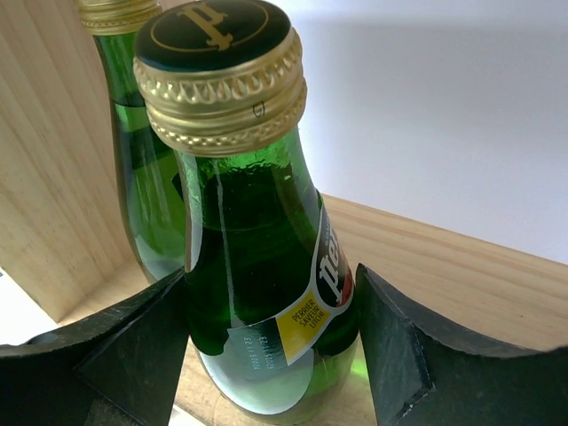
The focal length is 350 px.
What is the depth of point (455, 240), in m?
0.25
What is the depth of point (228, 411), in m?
0.18
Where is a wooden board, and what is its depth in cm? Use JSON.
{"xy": [506, 293], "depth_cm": 21.5}
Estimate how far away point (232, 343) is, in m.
0.11
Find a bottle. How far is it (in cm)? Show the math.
Location: (272, 319)
Opposite edges: (186, 225), (321, 196)
Size in pixels = √((321 - 186)² + (225 - 196)²) = 138 px
Actual size ≈ 3.9 cm
Distance = focal length · actual size / size in pixels = 350 · 3.9 / 138 = 9.9 cm
